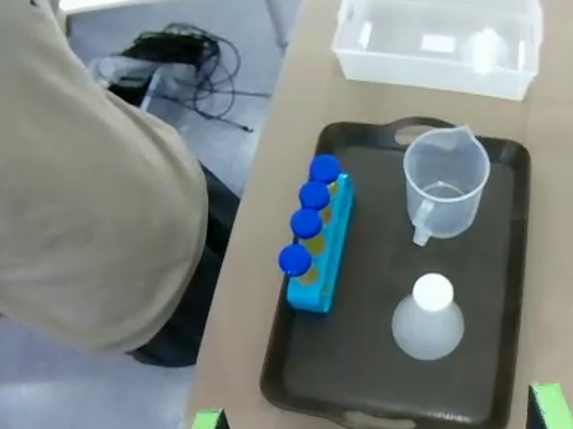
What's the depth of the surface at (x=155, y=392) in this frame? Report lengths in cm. 156.8 centimetres
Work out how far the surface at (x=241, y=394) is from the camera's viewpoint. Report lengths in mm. 628 millimetres
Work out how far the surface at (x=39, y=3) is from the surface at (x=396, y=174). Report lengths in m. 0.494 metres
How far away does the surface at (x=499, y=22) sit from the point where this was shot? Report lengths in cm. 79.0 centimetres
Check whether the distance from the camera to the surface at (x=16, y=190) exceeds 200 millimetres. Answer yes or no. Yes
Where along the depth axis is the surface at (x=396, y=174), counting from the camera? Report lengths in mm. 709 millimetres
